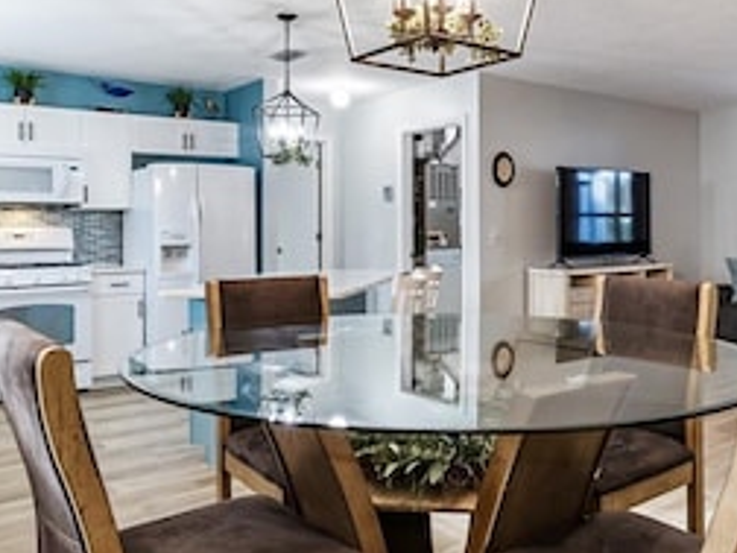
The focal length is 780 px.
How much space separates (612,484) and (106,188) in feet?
17.0

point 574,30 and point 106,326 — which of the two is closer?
point 574,30

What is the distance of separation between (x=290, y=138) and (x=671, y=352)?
10.8ft

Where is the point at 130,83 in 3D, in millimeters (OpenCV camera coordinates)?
(-1931, -1614, 6507)

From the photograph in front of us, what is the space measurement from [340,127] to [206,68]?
1.65m

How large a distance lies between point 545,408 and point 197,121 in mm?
5625

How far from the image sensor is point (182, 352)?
7.32 ft

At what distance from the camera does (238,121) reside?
6.84 meters

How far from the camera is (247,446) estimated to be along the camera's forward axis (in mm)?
2127

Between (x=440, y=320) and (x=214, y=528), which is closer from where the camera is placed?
(x=214, y=528)

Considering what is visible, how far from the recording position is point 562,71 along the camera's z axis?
573cm

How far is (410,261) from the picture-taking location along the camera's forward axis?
21.7 ft

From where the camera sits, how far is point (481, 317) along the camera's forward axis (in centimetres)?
292

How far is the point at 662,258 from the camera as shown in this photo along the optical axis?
7217mm

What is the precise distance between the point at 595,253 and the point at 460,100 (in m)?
1.80

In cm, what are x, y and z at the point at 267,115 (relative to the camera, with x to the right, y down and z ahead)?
(-60, -101, 483)

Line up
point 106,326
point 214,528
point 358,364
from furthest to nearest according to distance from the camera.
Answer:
point 106,326 → point 358,364 → point 214,528

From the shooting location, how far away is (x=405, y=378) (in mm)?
1806

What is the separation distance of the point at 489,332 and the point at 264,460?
2.94 ft

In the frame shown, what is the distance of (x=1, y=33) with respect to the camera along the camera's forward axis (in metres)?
4.91

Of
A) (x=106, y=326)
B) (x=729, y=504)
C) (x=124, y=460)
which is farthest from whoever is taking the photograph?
(x=106, y=326)

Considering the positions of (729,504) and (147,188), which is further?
(147,188)

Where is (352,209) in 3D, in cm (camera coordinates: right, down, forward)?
(-12, -64, 711)
